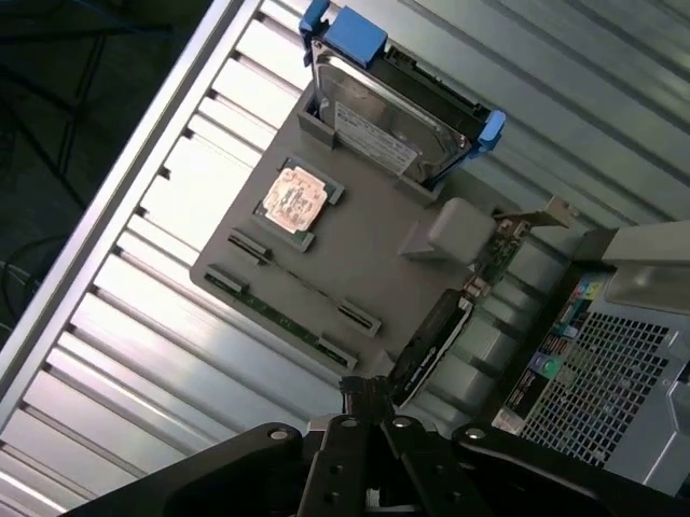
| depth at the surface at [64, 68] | 115.0 centimeters. |
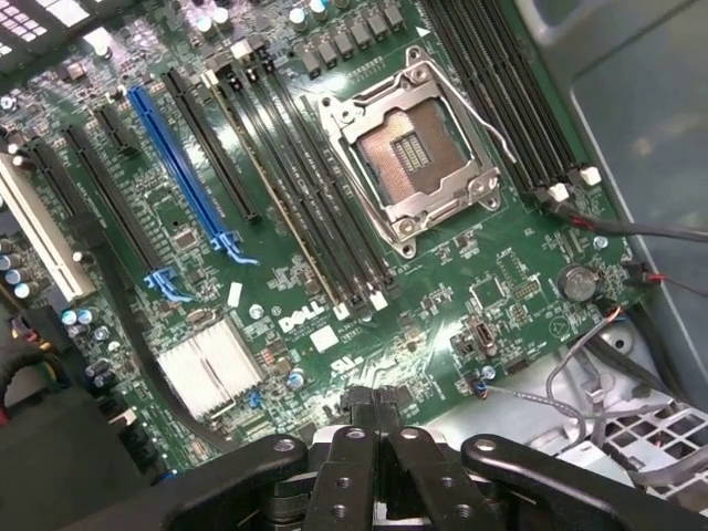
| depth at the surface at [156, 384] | 24.4 centimeters. |
